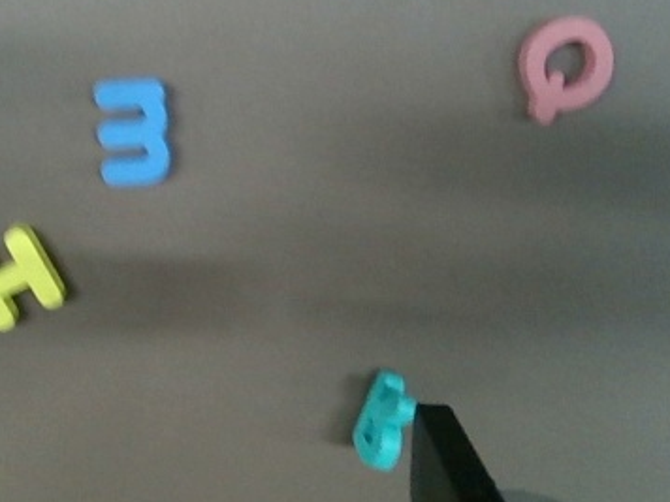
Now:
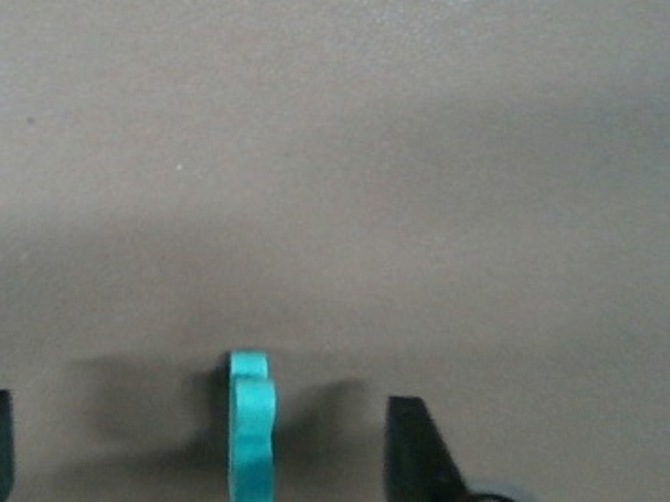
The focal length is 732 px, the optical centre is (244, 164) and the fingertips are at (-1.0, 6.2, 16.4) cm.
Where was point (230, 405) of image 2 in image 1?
[367, 397]
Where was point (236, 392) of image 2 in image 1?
[374, 392]
